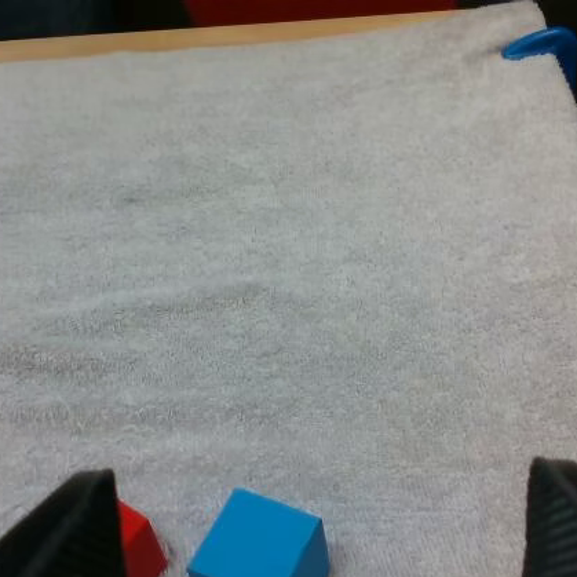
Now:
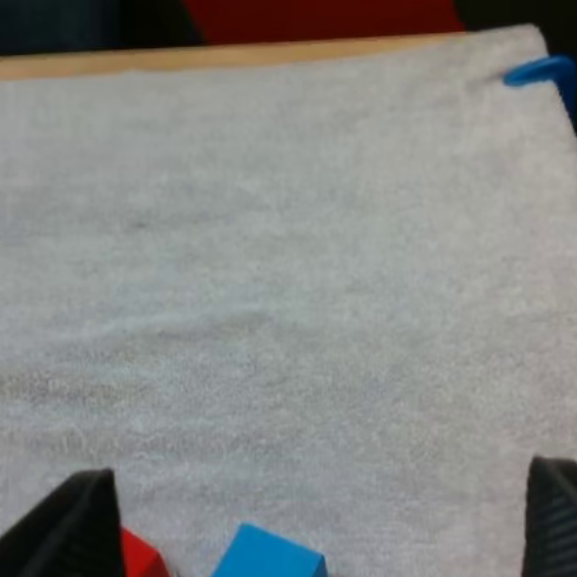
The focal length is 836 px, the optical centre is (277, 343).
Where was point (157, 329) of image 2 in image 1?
[148, 302]
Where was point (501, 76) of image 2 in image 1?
[500, 49]
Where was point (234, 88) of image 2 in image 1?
[227, 66]
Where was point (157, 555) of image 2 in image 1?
[147, 524]
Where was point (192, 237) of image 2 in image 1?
[184, 211]
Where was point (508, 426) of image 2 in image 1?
[514, 391]
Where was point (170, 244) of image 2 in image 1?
[161, 218]
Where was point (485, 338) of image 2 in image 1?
[488, 304]
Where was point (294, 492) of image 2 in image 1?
[290, 461]
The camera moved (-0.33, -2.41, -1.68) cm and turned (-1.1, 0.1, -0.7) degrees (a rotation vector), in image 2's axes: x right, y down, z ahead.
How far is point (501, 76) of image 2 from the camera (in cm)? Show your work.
Match in image 1: (500, 49)
Lens distortion: small
Corrected for the turn = (500, 49) rotated by (1.1, -0.1, 0.7) degrees = (504, 34)
Disparity in y = 34 - 76 = -42 px
Pixels from centre = 34 - 343 = -309 px
Depth = (focal length × move down - pixels from centre × move ahead) / disparity = (836 × (-2.41) - (-309) × (-1.68)) / (-42) = (-2014.76 - 519.12) / (-42) = -2533.88 / (-42) = 60.3 cm
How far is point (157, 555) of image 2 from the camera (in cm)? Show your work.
Match in image 1: (147, 524)
Lens distortion: small
Corrected for the turn = (147, 524) rotated by (1.1, -0.1, 0.7) degrees = (144, 506)
Disparity in y = 506 - 555 = -49 px
Pixels from centre = 506 - 343 = 163 px
Depth = (focal length × move down - pixels from centre × move ahead) / disparity = (836 × (-2.41) - 163 × (-1.68)) / (-49) = (-2014.76 - (-273.84)) / (-49) = -1740.92 / (-49) = 35.5 cm
